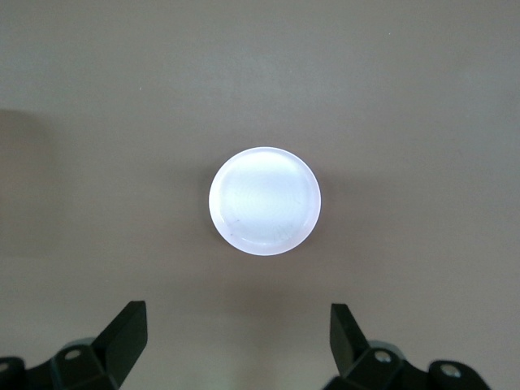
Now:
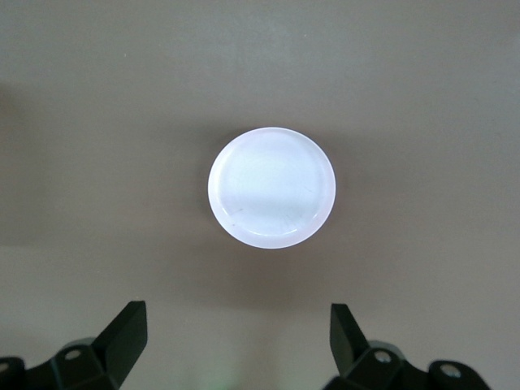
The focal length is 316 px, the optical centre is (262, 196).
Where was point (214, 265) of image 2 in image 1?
[213, 273]
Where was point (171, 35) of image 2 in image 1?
[179, 72]
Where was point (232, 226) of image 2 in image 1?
[230, 235]
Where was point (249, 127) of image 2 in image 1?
[244, 147]
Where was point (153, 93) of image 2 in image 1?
[162, 120]
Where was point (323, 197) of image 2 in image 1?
[311, 208]
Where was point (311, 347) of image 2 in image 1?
[305, 353]
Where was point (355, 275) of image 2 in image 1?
[342, 280]
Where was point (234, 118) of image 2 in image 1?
[232, 140]
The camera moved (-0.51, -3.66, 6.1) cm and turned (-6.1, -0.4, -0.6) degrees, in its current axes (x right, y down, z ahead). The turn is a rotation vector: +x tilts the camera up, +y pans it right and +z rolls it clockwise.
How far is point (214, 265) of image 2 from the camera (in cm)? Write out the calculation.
In image 1: (213, 273)
Lens distortion: small
Corrected for the turn = (213, 273) rotated by (6.1, 0.4, 0.6) degrees = (216, 238)
Shift in y = 238 − 265 = -27 px
Pixels from centre = 238 − 196 = 42 px
Depth = (focal length × move down − pixels from centre × move ahead) / shift = (316 × (-3.66) − 42 × 6.1) / (-27) = (-1156.56 − 256.2) / (-27) = -1412.76 / (-27) = 52.3 cm
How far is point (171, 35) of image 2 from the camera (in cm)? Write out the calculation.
In image 1: (179, 72)
Lens distortion: small
Corrected for the turn = (179, 72) rotated by (6.1, 0.4, 0.6) degrees = (179, 31)
Shift in x = 179 − 171 = 8 px, too small to triangulate
Depth by eye ≈ 40.7 cm
